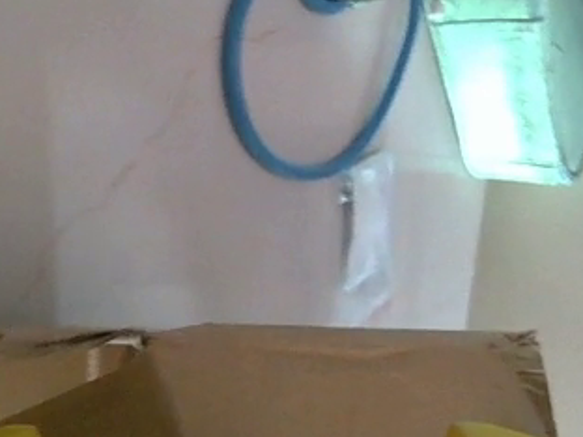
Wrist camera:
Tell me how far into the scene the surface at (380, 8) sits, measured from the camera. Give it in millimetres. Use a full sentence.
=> From where the picture was taken, the surface at (380, 8) is about 505 millimetres away.
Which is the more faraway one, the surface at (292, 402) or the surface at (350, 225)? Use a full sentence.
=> Given the surface at (292, 402) and the surface at (350, 225), the farther one from the lens is the surface at (350, 225).
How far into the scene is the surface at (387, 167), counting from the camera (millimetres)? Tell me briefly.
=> The depth of the surface at (387, 167) is 535 millimetres.
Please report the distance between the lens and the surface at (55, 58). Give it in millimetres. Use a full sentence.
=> The surface at (55, 58) has a depth from the camera of 275 millimetres.
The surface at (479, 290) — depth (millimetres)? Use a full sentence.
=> The photo places the surface at (479, 290) at a depth of 783 millimetres.
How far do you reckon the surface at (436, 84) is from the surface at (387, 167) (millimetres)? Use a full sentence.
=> The actual distance between the surface at (436, 84) and the surface at (387, 167) is close to 114 millimetres.
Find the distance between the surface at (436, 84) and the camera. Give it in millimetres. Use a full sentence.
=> The surface at (436, 84) appears at a camera distance of 608 millimetres.
